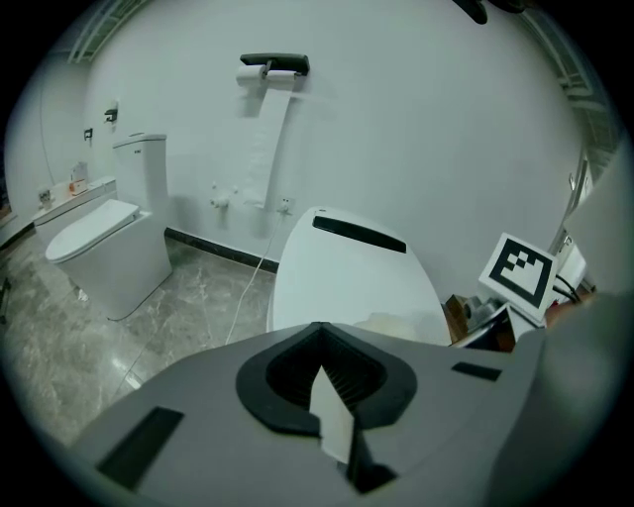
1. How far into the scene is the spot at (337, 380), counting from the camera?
approx. 83 millimeters
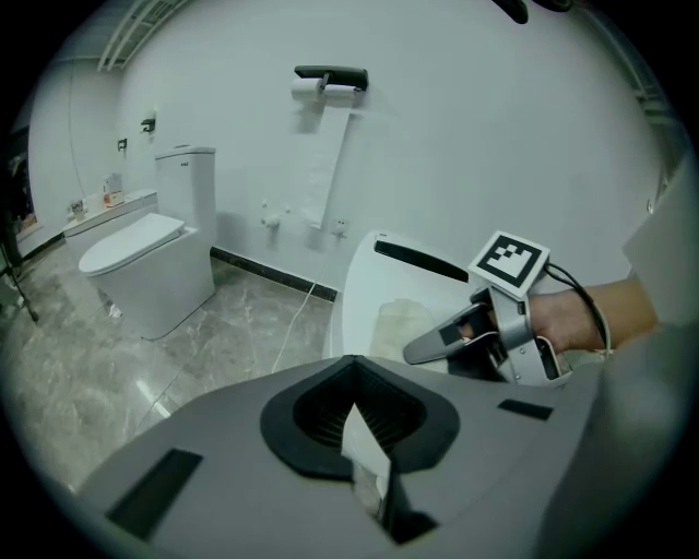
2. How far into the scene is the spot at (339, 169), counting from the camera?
approx. 611 millimeters
